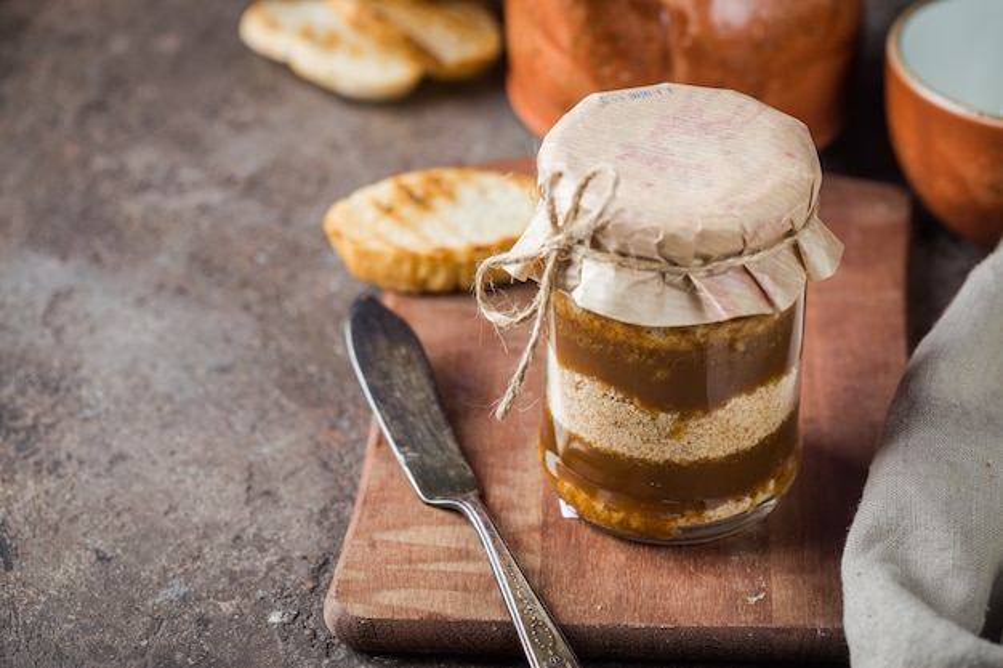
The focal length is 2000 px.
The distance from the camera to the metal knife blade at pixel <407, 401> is fifty-six centimetres.
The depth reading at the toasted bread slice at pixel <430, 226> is sixty-two centimetres.
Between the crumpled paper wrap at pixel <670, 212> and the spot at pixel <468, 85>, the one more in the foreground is the crumpled paper wrap at pixel <670, 212>.
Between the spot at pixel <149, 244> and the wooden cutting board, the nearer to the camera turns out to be the wooden cutting board.
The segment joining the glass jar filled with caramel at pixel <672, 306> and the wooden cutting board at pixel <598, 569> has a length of eight centimetres.
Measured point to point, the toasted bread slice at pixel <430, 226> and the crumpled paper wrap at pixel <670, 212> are seventeen centimetres apart.
